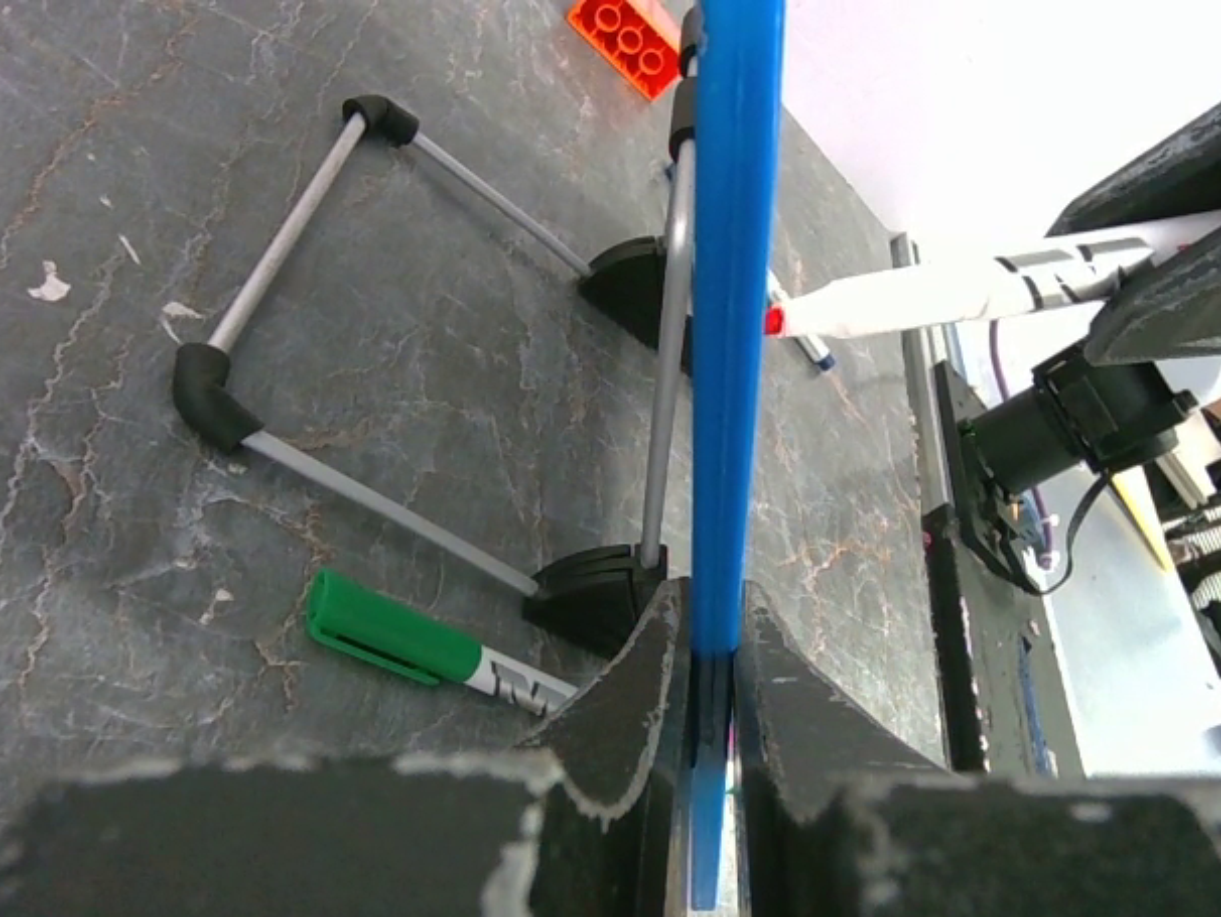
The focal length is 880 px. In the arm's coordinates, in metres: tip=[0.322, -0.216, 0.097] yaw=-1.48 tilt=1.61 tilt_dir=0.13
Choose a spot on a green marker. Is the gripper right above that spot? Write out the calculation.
Green marker: pixel (359, 623)
Going straight down, the gripper lands at: (434, 766)
Error right in the picture ≈ -0.029 m
Error up in the picture ≈ 0.021 m
Picture right, in the arm's axes = (cos(yaw), sin(yaw)) = (cos(-1.48), sin(-1.48)) = (0.091, -0.996)
Picture up, in the arm's axes = (-sin(yaw), cos(yaw)) = (0.996, 0.091)
Move = error right × picture right + error up × picture up = -0.029 × (0.091, -0.996) + 0.021 × (0.996, 0.091) = (0.018, 0.031) m
New position = tip + move = (0.322, -0.216) + (0.018, 0.031) = (0.340, -0.185) m
Distance to move = √(0.018² + 0.031²) = 0.036 m
Lined up (within 0.02 m)? 0.036 ≥ 0.02, so no
